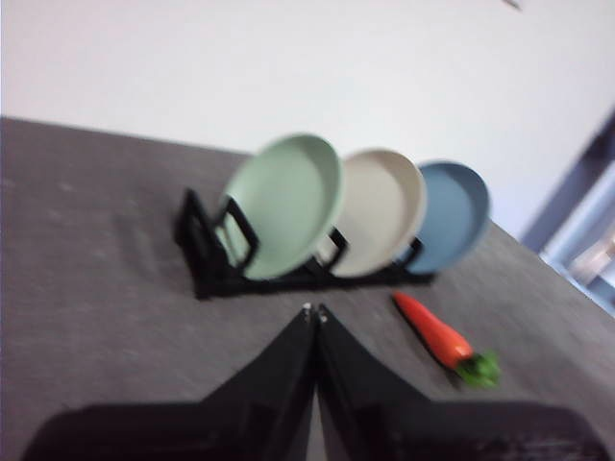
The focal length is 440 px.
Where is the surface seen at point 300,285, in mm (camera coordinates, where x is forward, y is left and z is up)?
(560, 18, -70)

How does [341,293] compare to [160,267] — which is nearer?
[160,267]

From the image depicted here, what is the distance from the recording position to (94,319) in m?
0.42

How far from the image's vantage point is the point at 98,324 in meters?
0.41

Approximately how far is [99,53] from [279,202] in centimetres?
37.0

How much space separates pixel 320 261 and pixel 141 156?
362 millimetres

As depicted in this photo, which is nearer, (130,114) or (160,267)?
(160,267)

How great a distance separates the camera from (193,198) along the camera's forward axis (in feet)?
1.79

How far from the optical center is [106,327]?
1.359ft

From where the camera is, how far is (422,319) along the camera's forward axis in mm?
594

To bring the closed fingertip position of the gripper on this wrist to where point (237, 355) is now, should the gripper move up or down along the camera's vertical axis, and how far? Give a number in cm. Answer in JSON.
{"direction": "down", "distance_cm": 10.0}

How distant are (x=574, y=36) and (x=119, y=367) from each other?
3.918ft

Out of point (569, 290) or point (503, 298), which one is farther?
point (569, 290)

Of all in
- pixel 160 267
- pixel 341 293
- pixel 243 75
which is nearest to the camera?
pixel 160 267

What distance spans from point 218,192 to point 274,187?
6.43 inches

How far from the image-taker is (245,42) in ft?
2.46

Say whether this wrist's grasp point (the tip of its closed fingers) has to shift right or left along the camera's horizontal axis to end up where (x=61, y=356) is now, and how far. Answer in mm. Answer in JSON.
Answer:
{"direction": "left", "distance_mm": 214}

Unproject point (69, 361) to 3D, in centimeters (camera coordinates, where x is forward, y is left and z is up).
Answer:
(37.1, 20.7, -11.1)

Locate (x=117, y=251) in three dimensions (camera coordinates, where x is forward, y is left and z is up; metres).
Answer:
(0.514, 0.231, -0.024)

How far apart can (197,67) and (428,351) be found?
580 mm

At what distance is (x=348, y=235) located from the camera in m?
0.64

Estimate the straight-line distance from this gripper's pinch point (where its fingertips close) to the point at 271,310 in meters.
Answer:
0.40

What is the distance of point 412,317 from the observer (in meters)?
0.60

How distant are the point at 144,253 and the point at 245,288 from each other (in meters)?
0.13

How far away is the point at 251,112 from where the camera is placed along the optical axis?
83.0cm

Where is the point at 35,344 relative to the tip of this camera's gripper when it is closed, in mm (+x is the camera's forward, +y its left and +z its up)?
(240, 238, -70)

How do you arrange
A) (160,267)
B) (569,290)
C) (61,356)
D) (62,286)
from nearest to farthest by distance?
1. (61,356)
2. (62,286)
3. (160,267)
4. (569,290)
